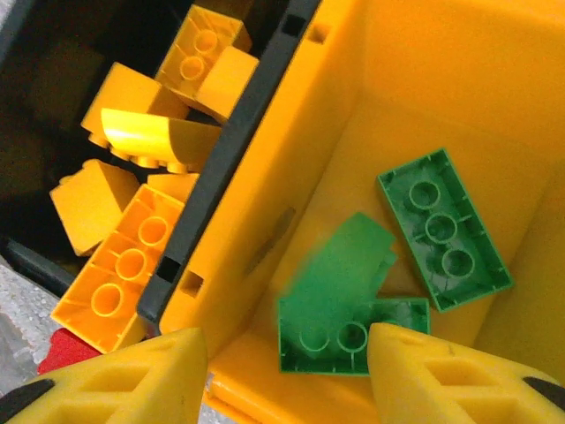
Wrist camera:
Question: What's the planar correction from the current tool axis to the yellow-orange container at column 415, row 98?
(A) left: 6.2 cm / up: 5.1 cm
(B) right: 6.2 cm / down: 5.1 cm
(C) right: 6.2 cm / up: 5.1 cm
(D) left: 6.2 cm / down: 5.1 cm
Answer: (C)

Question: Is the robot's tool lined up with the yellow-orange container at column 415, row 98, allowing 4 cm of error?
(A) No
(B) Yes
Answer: (A)

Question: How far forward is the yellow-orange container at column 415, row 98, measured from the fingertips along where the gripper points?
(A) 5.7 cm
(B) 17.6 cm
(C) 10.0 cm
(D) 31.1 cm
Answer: (C)

